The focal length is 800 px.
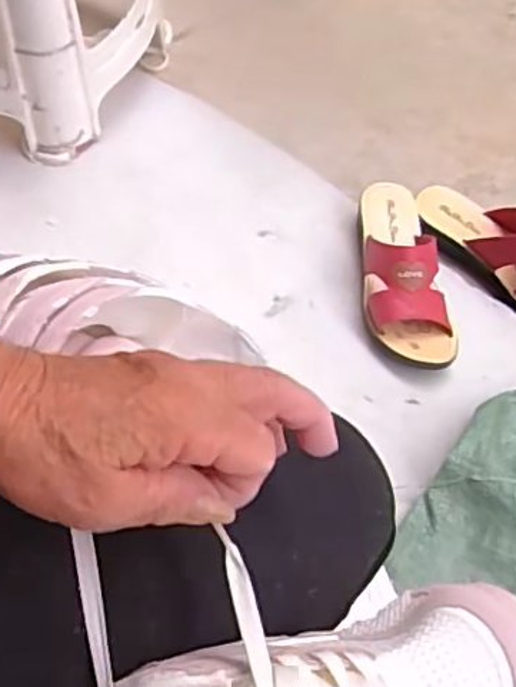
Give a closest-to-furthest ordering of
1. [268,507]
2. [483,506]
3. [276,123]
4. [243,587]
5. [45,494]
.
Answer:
[45,494]
[243,587]
[268,507]
[483,506]
[276,123]

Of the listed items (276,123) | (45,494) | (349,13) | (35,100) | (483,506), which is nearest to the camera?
(45,494)

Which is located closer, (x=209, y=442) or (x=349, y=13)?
(x=209, y=442)

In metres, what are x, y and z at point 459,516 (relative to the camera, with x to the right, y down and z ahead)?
(0.183, 0.157, 0.726)

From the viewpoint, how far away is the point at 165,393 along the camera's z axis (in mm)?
266

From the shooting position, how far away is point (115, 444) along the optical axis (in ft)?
0.83

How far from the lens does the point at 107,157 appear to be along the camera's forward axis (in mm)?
962

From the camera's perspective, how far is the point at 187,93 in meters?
1.01

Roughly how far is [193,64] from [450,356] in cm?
53.0

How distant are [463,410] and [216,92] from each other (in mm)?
511

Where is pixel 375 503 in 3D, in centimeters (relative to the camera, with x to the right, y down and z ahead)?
(5.7, 7.8, 39.0)

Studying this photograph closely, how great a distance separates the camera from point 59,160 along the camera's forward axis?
94.4 cm

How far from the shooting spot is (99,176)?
37.44 inches

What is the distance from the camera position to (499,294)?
0.88 meters

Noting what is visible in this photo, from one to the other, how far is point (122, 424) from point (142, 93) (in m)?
0.83

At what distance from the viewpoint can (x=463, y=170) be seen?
3.168 feet

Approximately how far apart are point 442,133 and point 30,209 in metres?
0.51

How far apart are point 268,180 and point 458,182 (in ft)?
0.74

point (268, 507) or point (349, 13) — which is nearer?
point (268, 507)

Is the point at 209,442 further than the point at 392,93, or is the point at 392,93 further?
the point at 392,93

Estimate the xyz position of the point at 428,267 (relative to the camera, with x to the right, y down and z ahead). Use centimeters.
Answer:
(17.3, -7.7, 81.7)

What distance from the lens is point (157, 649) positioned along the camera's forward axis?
1.059 feet

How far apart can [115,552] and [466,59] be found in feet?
3.14
